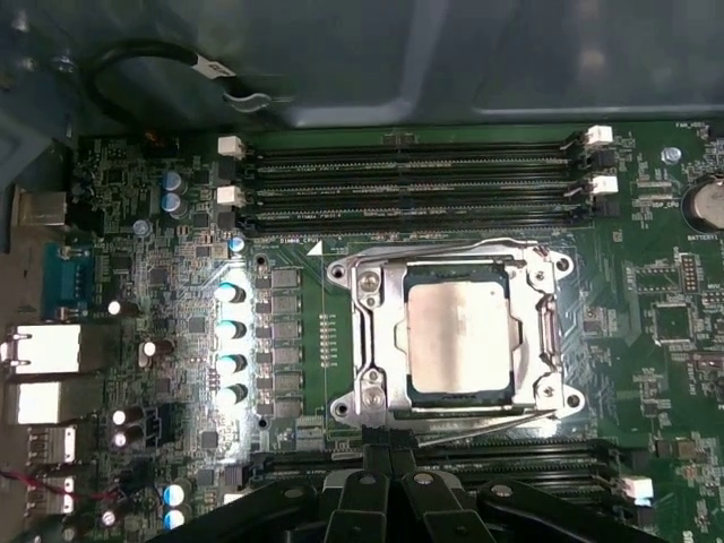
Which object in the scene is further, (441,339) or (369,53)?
(441,339)

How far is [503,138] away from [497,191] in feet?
0.081

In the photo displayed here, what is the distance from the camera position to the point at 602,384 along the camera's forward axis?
186mm

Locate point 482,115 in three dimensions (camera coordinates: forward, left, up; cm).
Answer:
(19.2, -5.2, 7.0)

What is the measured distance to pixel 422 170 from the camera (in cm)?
19.3

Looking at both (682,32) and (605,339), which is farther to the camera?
(605,339)

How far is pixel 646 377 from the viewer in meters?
0.186

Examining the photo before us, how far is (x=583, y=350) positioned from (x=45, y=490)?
0.217 metres

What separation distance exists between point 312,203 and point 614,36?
0.122 metres

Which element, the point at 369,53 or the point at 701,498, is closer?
the point at 369,53

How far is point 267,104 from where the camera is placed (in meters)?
0.180

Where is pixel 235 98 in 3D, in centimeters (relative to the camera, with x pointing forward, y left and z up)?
(17.2, 4.9, 6.9)

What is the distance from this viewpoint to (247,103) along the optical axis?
0.175 meters

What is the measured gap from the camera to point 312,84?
6.71 inches

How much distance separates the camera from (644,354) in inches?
7.37

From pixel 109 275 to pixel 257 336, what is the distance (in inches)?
2.72

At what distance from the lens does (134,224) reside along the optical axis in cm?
19.1

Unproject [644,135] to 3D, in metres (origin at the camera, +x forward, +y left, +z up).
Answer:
(0.197, -0.126, 0.063)

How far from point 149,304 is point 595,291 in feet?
0.621

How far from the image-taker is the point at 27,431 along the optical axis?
164 millimetres

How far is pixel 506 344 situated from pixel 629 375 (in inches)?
2.24
